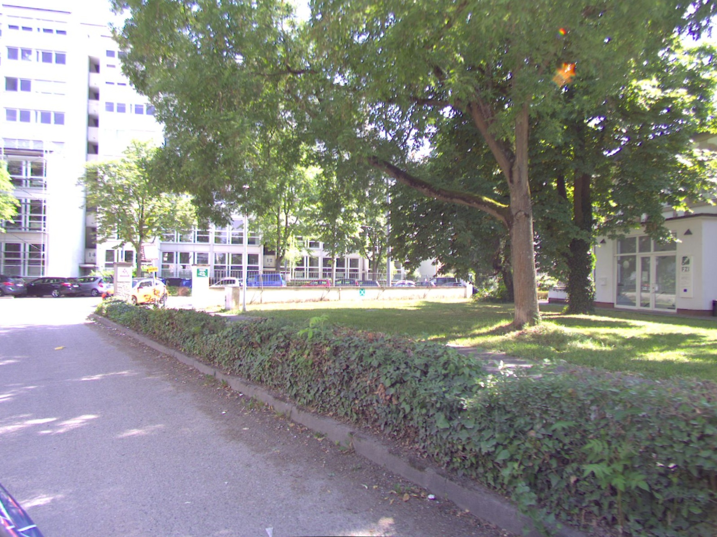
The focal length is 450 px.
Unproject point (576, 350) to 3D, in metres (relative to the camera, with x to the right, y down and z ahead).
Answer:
(3.78, 1.39, 7.91)

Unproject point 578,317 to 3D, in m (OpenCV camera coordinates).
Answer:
(6.97, 1.50, 14.39)

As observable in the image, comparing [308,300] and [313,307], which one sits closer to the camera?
[313,307]

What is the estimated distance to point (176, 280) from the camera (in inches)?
1667

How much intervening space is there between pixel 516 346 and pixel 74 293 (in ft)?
110

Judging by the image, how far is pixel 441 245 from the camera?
1394 cm

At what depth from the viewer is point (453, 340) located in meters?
8.62

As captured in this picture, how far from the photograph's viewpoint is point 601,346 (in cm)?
834

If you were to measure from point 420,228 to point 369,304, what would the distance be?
28.6 feet

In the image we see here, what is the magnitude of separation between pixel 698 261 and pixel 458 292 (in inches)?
550

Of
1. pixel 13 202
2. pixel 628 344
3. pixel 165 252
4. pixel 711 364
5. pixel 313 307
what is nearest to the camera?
pixel 711 364

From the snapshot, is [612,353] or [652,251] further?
[652,251]

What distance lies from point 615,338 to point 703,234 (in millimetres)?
11493

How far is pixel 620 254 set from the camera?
21080mm

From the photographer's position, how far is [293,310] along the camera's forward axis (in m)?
17.5

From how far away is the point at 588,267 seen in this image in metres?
15.8

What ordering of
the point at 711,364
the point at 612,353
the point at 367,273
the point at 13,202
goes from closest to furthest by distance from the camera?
the point at 711,364 → the point at 612,353 → the point at 13,202 → the point at 367,273

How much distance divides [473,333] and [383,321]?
12.3 feet

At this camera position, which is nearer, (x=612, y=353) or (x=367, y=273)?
(x=612, y=353)

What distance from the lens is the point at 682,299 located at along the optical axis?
17933 millimetres

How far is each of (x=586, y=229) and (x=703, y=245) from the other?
23.6 ft

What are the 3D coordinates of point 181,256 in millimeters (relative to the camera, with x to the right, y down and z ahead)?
(-21280, -1464, 52973)

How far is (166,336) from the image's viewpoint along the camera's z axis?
27.6ft
